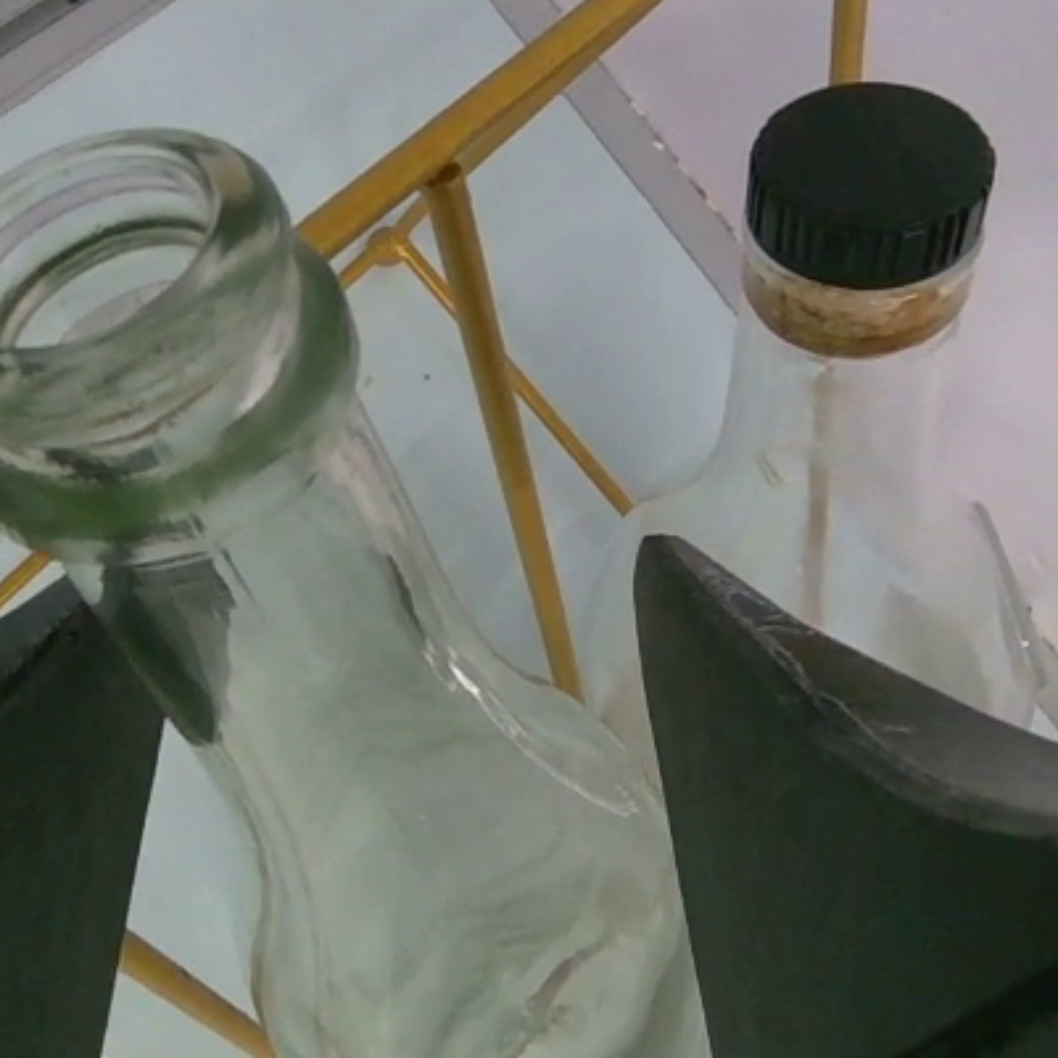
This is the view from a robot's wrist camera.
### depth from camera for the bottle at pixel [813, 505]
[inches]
It's roughly 6.9 in from the lens.

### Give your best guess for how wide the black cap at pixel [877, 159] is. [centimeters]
Something like 2.7 cm.

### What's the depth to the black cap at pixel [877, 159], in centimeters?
Approximately 13.6 cm.

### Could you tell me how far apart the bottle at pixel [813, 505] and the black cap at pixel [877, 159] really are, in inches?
~2.4 in

